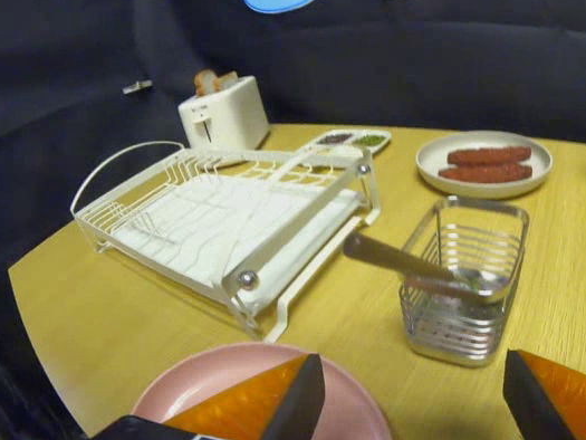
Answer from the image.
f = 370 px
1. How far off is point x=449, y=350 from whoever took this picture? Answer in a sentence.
The distance between the lens and point x=449, y=350 is 229 mm.
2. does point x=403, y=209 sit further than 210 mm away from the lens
Yes.
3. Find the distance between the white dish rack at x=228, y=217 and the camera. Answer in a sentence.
Looking through the camera, the white dish rack at x=228, y=217 is about 526 mm away.
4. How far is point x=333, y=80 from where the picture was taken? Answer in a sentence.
In camera coordinates, point x=333, y=80 has a depth of 755 mm.
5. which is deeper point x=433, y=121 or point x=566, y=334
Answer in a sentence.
Ranking point x=433, y=121 and point x=566, y=334 by depth, the farther comes out as point x=433, y=121.
